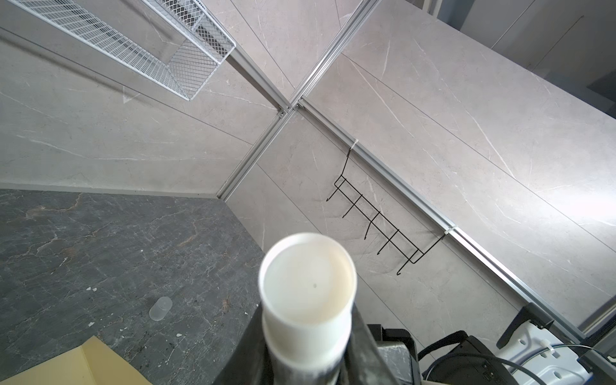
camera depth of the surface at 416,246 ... 0.66 metres
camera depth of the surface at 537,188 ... 0.58 metres
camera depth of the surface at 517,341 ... 0.27 metres
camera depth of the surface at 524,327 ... 0.28 metres
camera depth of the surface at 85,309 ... 0.31 metres
